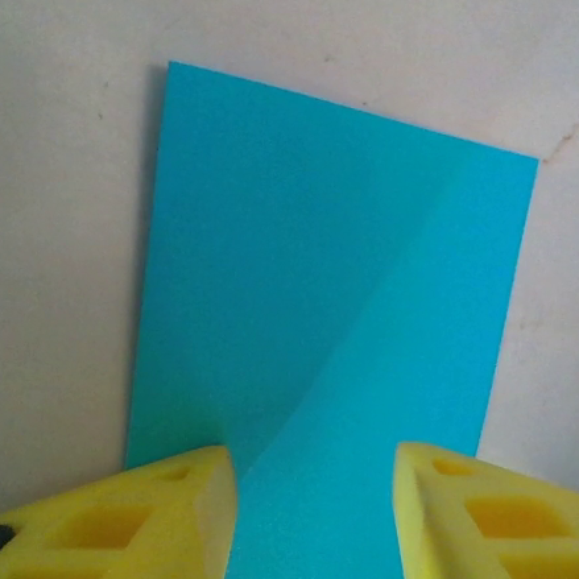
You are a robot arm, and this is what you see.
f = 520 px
According to the wrist camera, the paper at pixel x=334, y=244 sits relative to the claw's center line at 3.6 cm up.
With respect to the gripper tips, the lateral displacement of the paper at pixel x=334, y=244 is 0.5 cm right.
